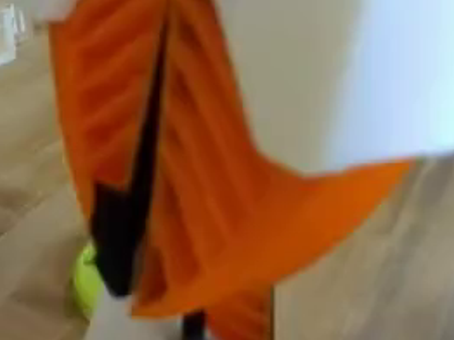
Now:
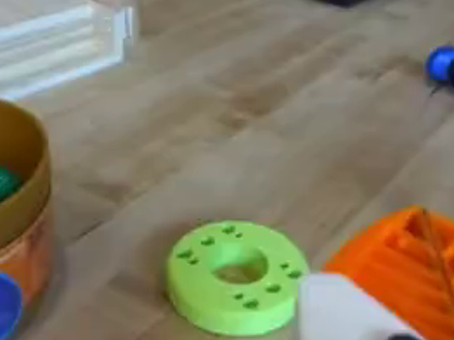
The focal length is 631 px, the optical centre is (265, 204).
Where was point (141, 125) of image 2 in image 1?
[38, 127]
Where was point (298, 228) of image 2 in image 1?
hidden
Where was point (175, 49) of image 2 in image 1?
hidden
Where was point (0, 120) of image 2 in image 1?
out of view
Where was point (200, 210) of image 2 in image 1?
hidden
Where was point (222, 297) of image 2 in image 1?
hidden
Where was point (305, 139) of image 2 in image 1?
hidden
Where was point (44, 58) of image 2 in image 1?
out of view
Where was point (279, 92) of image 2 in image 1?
hidden
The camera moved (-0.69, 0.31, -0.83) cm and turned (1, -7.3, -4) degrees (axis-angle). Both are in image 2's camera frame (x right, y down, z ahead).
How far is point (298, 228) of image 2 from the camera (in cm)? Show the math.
Match in image 1: hidden, so can't triangulate
Depth by eye: about 46.4 cm
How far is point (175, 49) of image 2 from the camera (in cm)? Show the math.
Match in image 1: hidden, so can't triangulate
Depth by eye: about 71.1 cm
